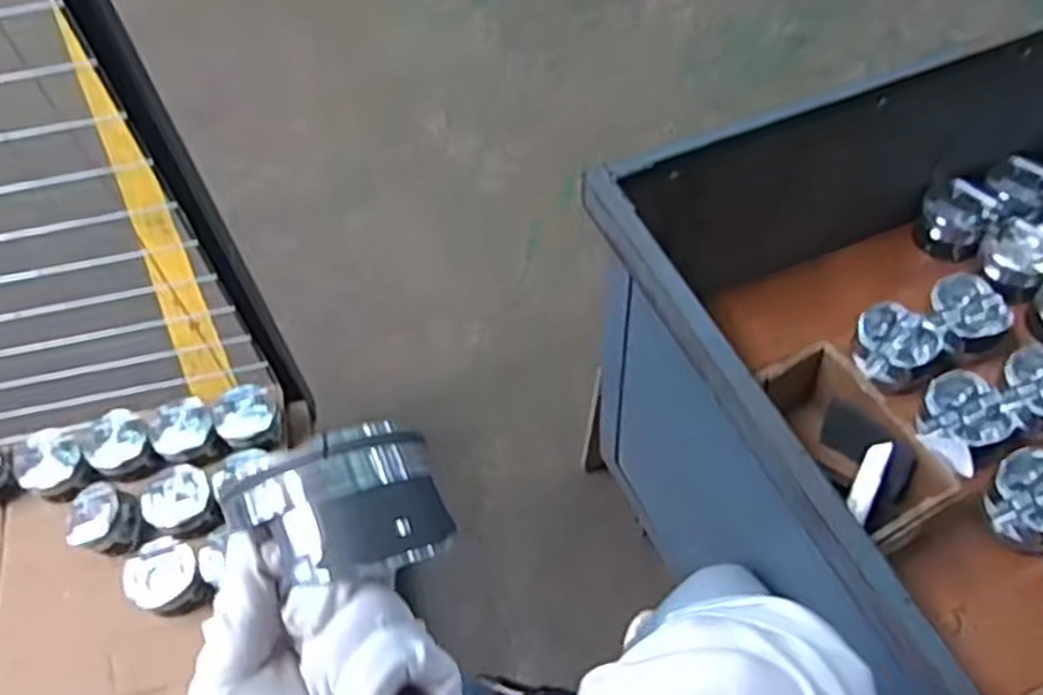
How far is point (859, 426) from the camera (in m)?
0.734
